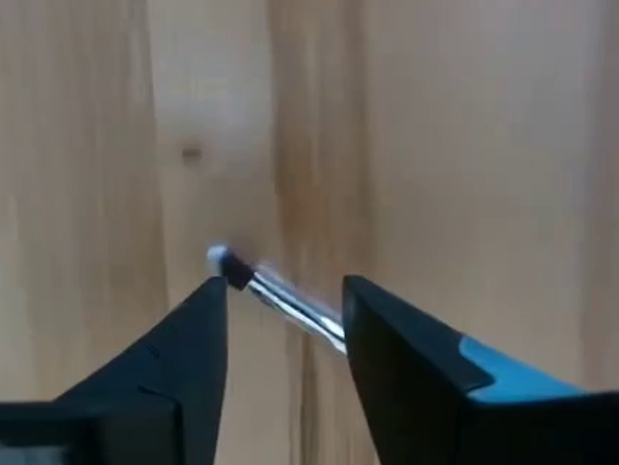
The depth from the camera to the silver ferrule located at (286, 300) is 112mm.
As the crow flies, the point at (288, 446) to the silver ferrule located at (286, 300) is 36mm.
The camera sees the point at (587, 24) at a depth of 105mm.
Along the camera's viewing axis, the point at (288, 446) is 115mm out.
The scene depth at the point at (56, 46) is 107mm.
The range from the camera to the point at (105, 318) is 113mm.
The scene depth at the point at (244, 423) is 115mm.
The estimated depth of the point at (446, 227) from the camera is 110mm.
